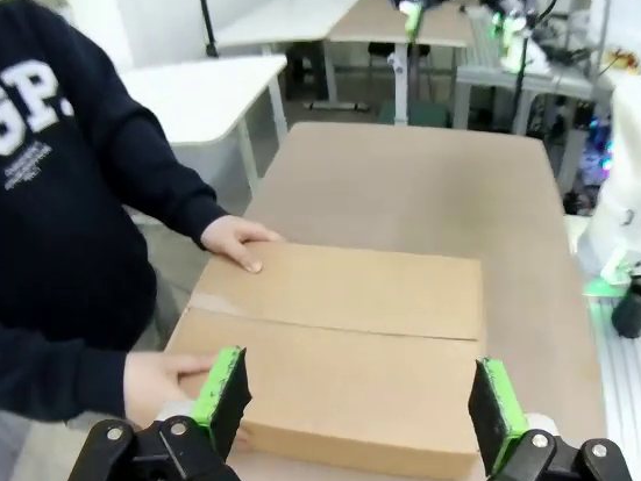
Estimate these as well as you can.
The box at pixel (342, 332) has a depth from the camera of 448 mm.
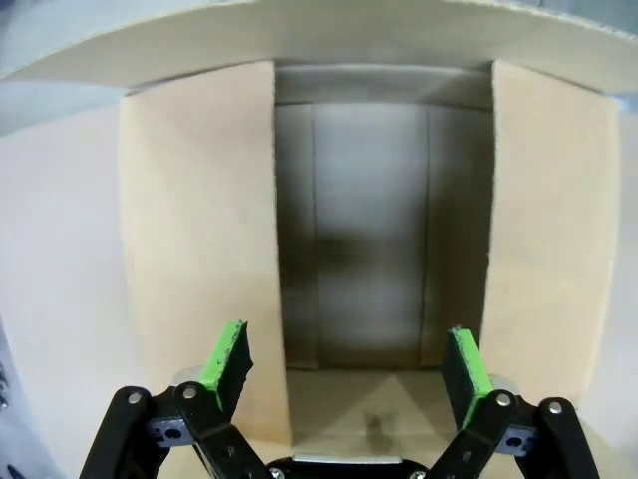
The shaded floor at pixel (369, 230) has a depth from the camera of 313 mm.
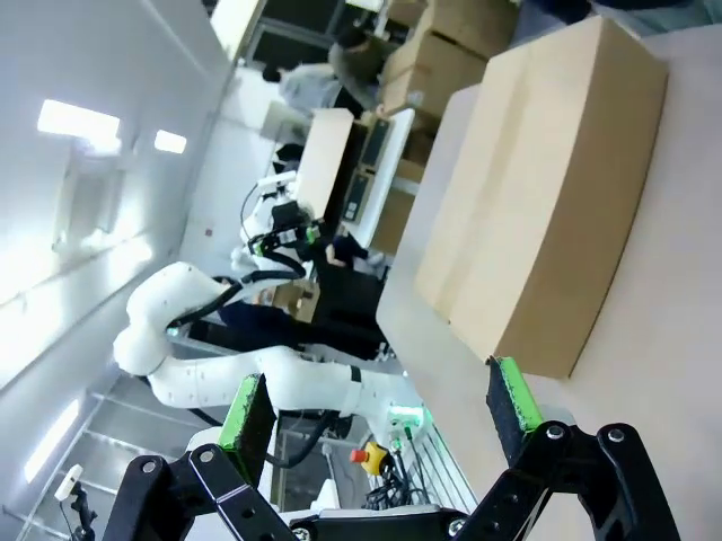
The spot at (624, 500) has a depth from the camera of 68 mm.
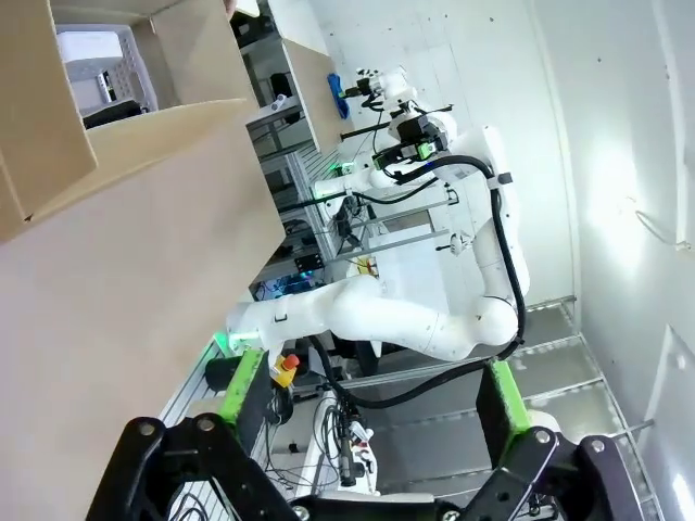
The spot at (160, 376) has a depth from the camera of 545 mm.
